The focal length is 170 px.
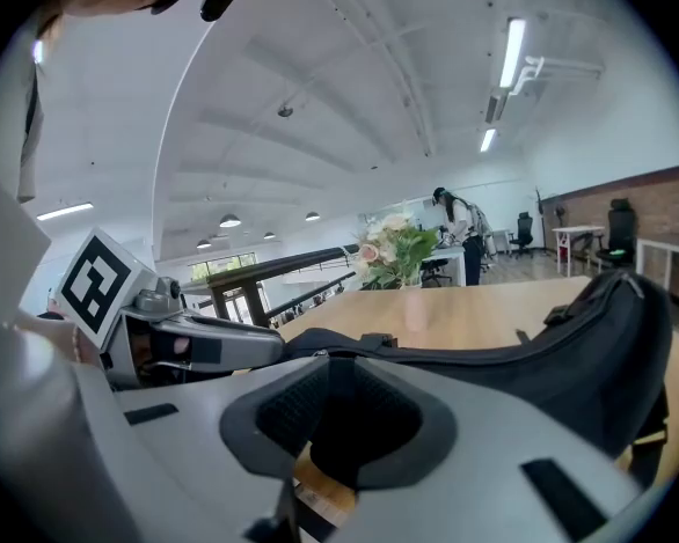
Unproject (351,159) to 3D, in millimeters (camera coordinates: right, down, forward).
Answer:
(357, -3263, 4576)

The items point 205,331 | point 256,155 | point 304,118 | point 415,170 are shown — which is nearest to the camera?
point 205,331

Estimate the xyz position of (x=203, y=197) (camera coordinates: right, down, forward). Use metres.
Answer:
(-3.661, -2.016, 3.806)

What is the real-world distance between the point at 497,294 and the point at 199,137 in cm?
438.0

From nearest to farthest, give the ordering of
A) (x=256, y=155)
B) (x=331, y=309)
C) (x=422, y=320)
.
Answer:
(x=422, y=320), (x=331, y=309), (x=256, y=155)

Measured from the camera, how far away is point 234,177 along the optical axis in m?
3.726

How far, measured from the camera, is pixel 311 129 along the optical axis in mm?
3047

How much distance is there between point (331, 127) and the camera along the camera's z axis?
312.3 cm

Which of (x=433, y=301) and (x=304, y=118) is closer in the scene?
(x=433, y=301)

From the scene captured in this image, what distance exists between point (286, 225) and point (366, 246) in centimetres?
646.5

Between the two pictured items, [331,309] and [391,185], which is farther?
[391,185]

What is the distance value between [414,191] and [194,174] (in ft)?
19.796

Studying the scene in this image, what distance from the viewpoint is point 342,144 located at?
3.797 metres

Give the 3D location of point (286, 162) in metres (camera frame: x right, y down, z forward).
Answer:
(-1.362, -2.837, 4.028)

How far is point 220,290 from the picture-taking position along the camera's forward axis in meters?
0.598

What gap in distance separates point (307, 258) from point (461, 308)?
79.5 centimetres

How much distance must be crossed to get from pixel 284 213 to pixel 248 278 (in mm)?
6185

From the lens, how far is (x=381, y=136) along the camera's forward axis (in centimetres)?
357.4

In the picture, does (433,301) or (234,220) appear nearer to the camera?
(433,301)

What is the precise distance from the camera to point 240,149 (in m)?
3.016

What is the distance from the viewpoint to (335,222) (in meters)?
5.911

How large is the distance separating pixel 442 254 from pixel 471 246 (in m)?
0.425

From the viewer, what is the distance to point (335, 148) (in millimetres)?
3944
